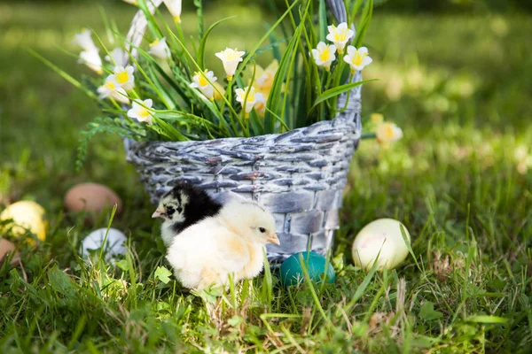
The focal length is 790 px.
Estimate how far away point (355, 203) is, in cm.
88.4
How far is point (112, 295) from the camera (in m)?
0.663
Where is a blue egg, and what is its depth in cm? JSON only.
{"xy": [311, 266], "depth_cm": 68.6}
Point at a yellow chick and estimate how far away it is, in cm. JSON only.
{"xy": [222, 246], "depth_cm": 64.9}
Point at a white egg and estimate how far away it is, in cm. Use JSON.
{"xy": [380, 243], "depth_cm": 73.0}
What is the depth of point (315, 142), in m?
0.685
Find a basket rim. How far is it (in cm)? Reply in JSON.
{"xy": [255, 137], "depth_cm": 68.5}
